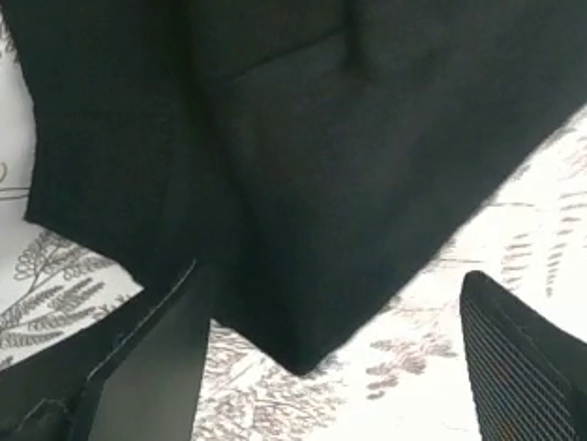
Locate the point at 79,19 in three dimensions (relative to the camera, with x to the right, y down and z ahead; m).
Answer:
(-0.038, -0.036, 0.131)

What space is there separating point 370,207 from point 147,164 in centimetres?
4.8

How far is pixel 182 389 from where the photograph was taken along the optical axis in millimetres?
131

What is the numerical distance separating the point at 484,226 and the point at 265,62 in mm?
117

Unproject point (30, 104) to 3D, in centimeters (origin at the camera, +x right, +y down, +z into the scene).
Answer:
(-5.0, -2.2, 14.2)

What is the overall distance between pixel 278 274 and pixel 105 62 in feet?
0.188

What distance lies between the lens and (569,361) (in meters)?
0.093

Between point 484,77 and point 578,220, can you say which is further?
point 578,220

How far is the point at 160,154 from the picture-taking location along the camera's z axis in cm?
15.1

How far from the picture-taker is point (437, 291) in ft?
0.776

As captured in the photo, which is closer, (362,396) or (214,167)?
(214,167)

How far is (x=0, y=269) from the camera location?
160mm

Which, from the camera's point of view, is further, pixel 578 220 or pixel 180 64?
pixel 578 220

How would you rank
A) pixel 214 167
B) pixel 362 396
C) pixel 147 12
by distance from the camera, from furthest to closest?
pixel 362 396
pixel 214 167
pixel 147 12

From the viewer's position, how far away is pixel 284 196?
151 millimetres

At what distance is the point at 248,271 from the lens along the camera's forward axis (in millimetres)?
166

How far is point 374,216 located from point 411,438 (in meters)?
0.151

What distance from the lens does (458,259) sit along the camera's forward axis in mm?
233

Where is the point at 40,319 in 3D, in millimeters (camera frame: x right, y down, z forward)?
(-58, 23, 172)

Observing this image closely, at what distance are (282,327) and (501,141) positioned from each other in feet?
0.217

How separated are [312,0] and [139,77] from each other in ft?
0.118

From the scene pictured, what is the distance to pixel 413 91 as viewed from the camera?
0.488 feet

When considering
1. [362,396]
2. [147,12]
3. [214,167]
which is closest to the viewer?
[147,12]
